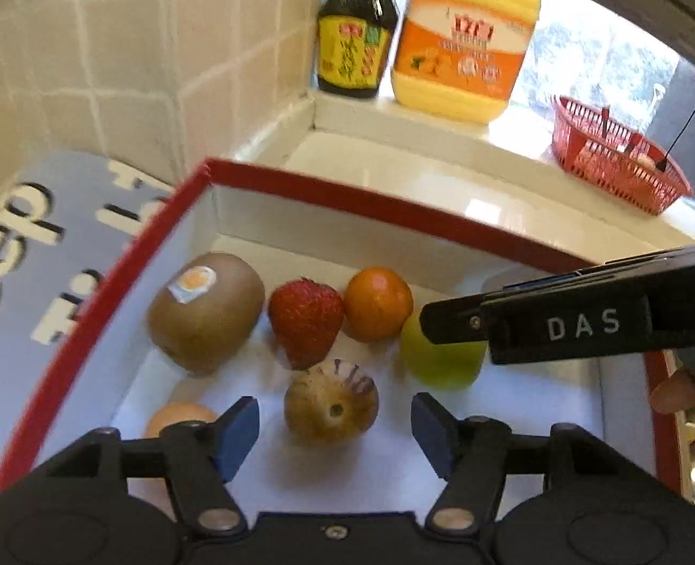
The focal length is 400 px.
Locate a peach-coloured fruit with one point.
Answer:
(178,417)

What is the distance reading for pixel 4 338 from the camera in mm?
197

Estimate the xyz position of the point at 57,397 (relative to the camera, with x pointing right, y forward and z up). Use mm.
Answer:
(-127, 137, -48)

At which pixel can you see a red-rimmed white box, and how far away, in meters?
[361, 205], 0.236 meters

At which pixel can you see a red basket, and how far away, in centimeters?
(614, 156), 36.8 centimeters

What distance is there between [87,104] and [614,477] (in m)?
0.345

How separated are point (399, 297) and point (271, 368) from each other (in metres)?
0.083

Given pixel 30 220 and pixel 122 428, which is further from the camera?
pixel 30 220

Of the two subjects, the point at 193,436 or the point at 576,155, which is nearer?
the point at 193,436

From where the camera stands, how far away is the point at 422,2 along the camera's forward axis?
0.343 metres

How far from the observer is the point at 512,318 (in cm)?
11.3

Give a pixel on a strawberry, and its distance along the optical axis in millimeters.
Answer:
(305, 320), 206 millimeters

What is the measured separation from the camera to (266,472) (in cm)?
18.3

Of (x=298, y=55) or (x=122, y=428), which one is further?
(x=298, y=55)

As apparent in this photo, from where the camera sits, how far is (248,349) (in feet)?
0.745

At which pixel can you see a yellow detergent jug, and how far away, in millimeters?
(469,38), 362 millimeters

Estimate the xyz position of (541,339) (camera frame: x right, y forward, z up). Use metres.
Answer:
(0.056, 0.105, -0.016)

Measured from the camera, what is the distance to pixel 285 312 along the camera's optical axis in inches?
8.13

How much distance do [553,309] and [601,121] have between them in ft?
1.426

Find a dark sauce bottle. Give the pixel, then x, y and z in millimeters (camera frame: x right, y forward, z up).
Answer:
[356,33], at (11, 376, 271)

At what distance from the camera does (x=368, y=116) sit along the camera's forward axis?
0.443 m

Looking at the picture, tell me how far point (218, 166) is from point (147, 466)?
195 mm

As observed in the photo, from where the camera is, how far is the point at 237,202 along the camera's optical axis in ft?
0.841
